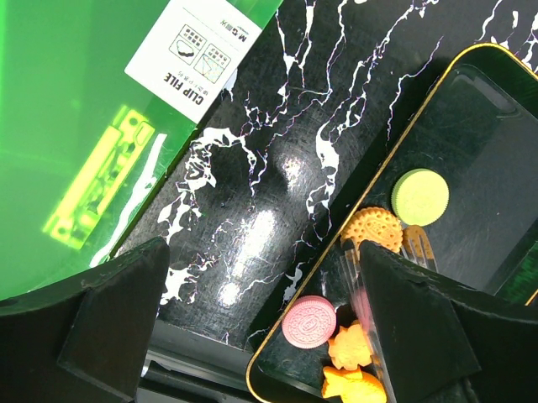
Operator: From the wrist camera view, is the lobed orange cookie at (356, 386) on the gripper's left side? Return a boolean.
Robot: false
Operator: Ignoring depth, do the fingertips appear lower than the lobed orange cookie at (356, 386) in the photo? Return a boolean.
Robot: false
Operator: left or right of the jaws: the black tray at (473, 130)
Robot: right
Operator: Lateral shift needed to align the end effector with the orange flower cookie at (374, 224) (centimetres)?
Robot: 8.0 cm to the right
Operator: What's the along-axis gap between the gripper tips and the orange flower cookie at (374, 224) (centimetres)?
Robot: approx. 6.6 cm
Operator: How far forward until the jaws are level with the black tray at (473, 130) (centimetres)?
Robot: approx. 12.6 cm
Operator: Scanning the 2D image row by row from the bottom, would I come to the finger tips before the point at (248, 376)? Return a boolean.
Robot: false
